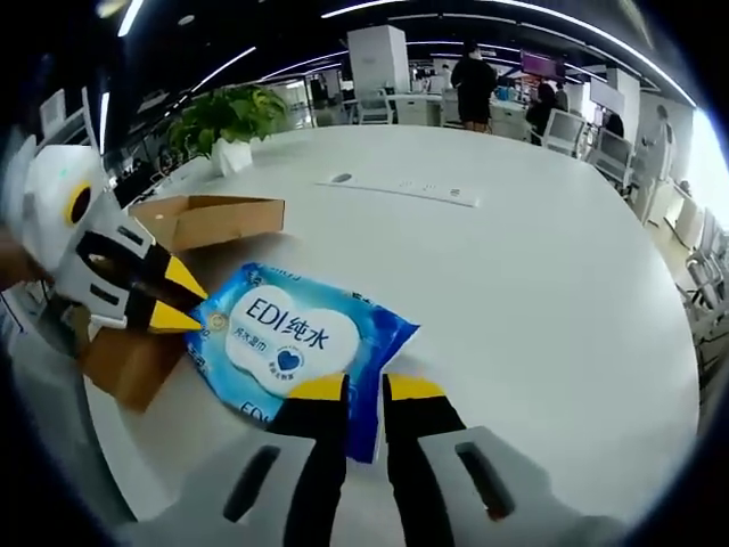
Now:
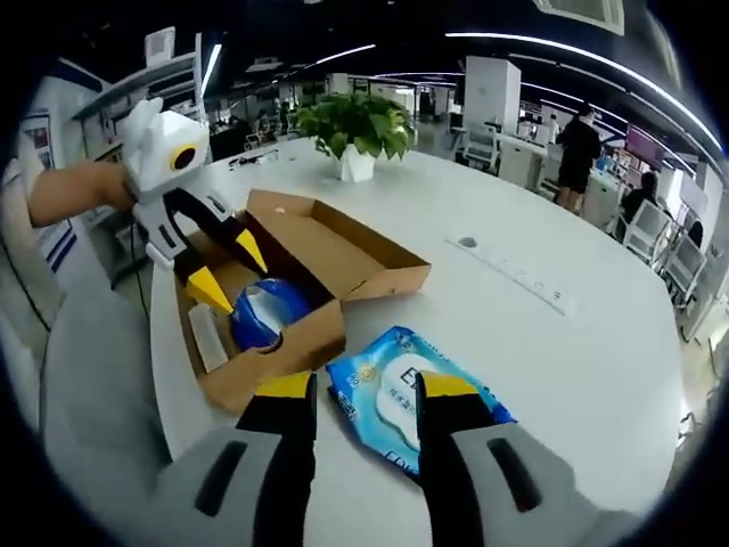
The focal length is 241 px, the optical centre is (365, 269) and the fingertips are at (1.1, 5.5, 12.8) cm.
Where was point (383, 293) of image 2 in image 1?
[226, 237]
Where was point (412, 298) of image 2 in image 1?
[279, 241]
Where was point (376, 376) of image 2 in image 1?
[226, 322]
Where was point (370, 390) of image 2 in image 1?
[221, 337]
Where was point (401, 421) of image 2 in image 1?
[251, 362]
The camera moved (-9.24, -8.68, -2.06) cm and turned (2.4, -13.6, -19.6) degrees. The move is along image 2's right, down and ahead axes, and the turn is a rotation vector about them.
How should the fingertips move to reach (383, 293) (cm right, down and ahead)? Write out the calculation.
Match in image 1: (226, 237)
Lens distortion: too large to triangulate
Estimated depth ≈ 26.6 cm
Right of the camera = (x - centre x) · depth / focal length = (383 - 365) · 26.6 / 241 = 2.0 cm
Down from the camera = (y - centre y) · depth / focal length = (293 - 269) · 26.6 / 241 = 2.6 cm
Offset = (right, down, depth) - fingertips = (2.0, 2.6, 26.6) - (1.1, 5.5, 12.8) = (0.9, -2.9, 13.8) cm
Between the fingers? no
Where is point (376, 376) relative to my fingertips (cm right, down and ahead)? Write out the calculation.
Match in image 1: (226, 322)
Lens distortion: too large to triangulate
Estimated depth ≈ 21.3 cm
Right of the camera ≈ 1.1 cm
Down from the camera ≈ 10.2 cm
Offset = (right, down, depth) - fingertips = (1.1, 10.2, 21.3) - (1.1, 5.5, 12.8) = (0.0, 4.7, 8.5) cm
Between the fingers? no
